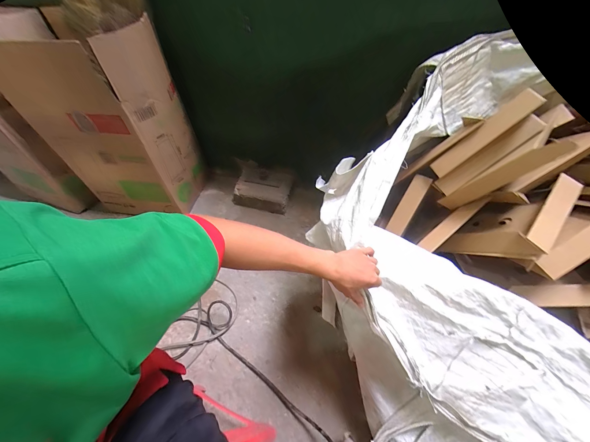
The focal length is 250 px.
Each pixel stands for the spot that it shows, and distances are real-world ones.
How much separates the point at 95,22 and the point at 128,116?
13.42 inches

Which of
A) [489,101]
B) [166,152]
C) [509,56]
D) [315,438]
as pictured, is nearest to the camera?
[509,56]

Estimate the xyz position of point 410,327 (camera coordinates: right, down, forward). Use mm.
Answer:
(255, 237, 560)

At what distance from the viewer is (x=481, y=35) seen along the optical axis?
0.625 metres

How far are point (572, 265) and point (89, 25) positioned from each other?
1.657 meters

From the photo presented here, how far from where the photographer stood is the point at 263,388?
88.6cm

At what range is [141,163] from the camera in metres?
1.202

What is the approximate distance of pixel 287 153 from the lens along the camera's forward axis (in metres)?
1.493

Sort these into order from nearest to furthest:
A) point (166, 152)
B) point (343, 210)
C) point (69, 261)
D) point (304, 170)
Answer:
point (69, 261) → point (343, 210) → point (166, 152) → point (304, 170)

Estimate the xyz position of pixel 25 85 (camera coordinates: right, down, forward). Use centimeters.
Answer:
(-91.1, -45.9, 85.8)

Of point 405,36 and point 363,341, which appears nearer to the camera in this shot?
point 363,341

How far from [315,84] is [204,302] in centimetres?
109.7

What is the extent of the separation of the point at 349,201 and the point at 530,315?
1.495ft

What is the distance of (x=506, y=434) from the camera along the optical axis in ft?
1.741

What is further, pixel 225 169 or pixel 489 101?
pixel 225 169

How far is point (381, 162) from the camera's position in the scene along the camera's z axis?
52.6 cm

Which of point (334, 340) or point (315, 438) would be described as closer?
point (315, 438)

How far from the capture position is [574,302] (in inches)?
23.96

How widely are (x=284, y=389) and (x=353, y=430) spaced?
24.6 cm

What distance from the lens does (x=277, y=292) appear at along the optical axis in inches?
43.20

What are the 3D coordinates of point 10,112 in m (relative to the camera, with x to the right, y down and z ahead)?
(-1.115, -0.426, 0.994)

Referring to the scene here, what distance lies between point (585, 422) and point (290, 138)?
1.399 m

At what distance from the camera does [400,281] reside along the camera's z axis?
545 millimetres
